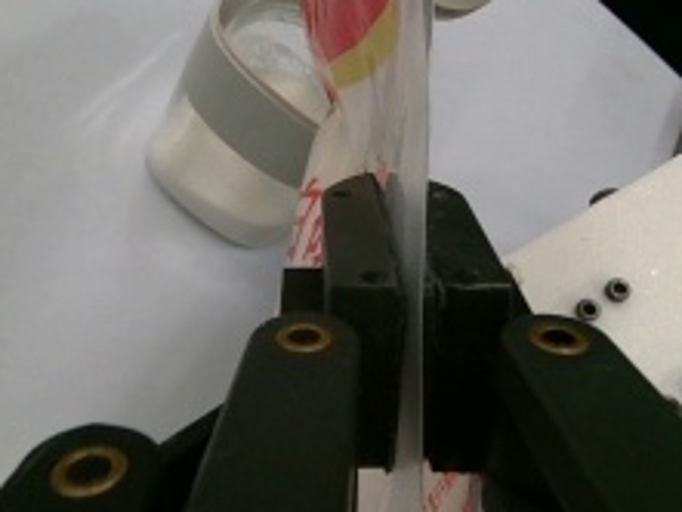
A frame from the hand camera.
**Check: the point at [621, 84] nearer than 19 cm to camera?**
no

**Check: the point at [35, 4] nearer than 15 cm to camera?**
no

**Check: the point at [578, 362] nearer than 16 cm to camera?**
yes

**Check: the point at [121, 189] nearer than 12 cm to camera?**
no

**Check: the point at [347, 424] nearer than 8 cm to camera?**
yes

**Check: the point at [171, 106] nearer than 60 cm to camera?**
yes

